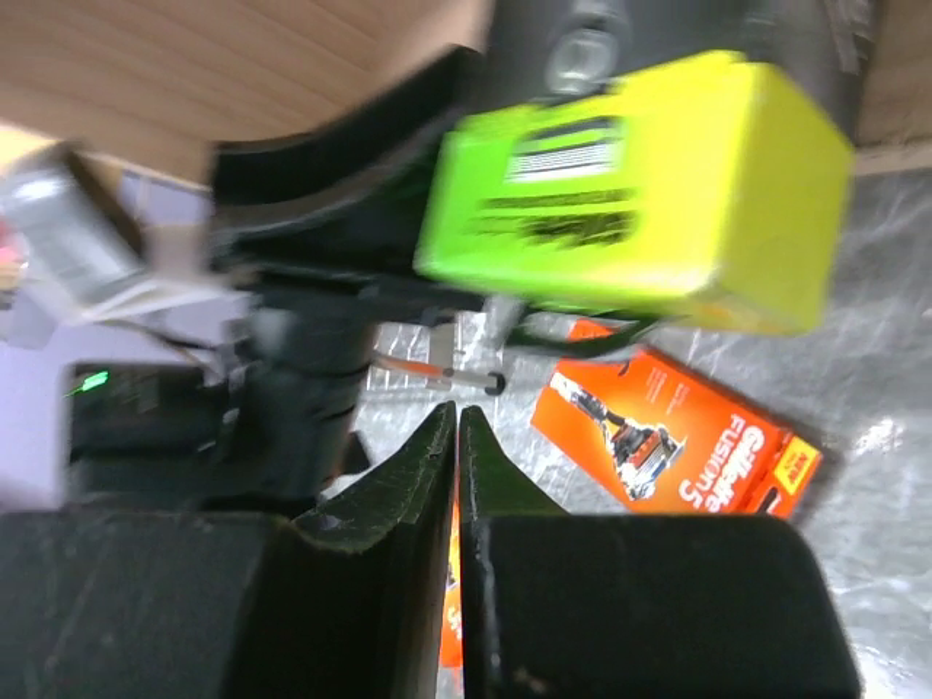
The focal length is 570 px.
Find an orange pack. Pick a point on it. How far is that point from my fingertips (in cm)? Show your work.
Where the fingertips would meet: pixel (456, 417), depth ~ 14.9 cm
Orange pack: pixel (667, 440), depth ~ 37.6 cm
Forward = object depth - fingertip depth = 37.6 - 14.9 = 22.7 cm
Right of the fingertips ~ 13.1 cm
Down from the fingertips ~ 4.3 cm
Total distance = sqrt(forward**2 + right**2 + down**2) = sqrt(22.7**2 + 13.1**2 + 4.3**2) = 26.6 cm
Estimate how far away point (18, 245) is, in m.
0.172
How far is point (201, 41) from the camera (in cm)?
31.4
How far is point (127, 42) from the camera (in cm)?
29.3
